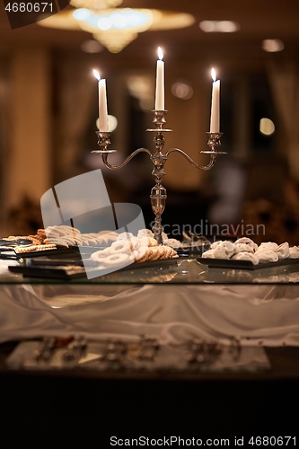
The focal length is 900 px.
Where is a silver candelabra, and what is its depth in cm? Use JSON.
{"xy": [158, 163], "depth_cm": 225.3}
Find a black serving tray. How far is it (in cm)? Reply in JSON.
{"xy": [67, 273], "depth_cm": 187.3}
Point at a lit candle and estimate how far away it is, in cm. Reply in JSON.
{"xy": [215, 104], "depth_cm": 222.4}
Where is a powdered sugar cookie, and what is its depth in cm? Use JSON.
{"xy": [246, 257], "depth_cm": 203.0}
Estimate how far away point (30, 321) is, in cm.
220.5
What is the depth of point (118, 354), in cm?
205.4
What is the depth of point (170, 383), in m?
2.019
